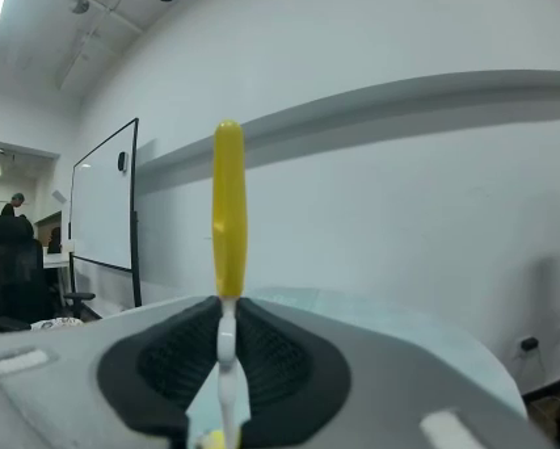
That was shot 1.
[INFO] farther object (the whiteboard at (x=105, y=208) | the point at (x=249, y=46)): whiteboard at (x=105, y=208)
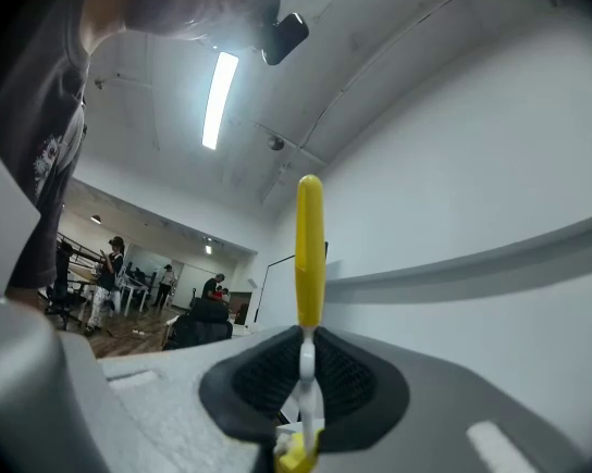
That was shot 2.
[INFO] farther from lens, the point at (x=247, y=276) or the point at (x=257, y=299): point at (x=247, y=276)
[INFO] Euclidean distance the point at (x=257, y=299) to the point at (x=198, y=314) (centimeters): 154.3
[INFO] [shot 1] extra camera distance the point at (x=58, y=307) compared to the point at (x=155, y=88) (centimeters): 53.8
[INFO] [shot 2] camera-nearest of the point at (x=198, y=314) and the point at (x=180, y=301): point at (x=198, y=314)
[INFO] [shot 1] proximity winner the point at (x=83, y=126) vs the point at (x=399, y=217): point at (x=399, y=217)
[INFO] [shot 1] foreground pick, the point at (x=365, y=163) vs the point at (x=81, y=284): point at (x=365, y=163)
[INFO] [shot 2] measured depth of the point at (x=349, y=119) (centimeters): 162.9
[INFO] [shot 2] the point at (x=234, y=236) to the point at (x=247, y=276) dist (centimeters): 87.1
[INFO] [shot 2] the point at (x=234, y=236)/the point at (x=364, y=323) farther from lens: point at (x=234, y=236)
